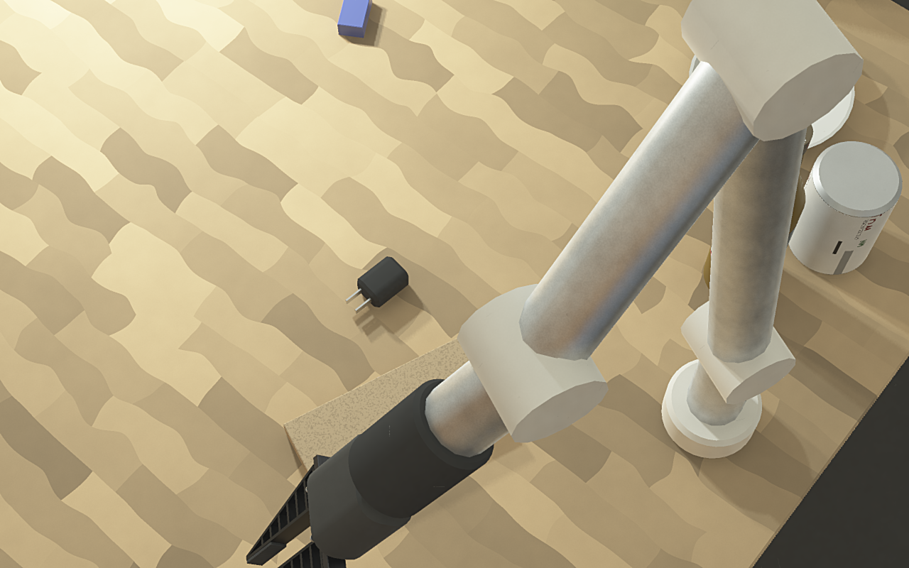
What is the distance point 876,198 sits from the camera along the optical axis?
1.126 metres

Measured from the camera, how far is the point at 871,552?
1.881 meters

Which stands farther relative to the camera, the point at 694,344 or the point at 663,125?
the point at 694,344

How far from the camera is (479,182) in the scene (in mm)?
1263

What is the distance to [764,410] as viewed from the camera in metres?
1.159

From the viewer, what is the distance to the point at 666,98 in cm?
130.6

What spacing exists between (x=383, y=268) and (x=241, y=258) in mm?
133

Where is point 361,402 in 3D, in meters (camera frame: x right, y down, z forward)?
(-0.077, 0.098, 1.139)

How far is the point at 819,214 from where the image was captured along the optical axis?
1147mm

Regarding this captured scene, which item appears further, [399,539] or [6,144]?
[6,144]

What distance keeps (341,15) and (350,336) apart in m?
0.337

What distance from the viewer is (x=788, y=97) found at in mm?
632

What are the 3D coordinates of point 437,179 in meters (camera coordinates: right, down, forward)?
(-0.016, -0.097, 1.265)

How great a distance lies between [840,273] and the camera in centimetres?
121.2

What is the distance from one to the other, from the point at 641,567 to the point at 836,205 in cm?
33.6

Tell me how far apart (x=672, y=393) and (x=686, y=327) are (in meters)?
0.112

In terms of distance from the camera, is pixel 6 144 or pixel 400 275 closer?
pixel 400 275
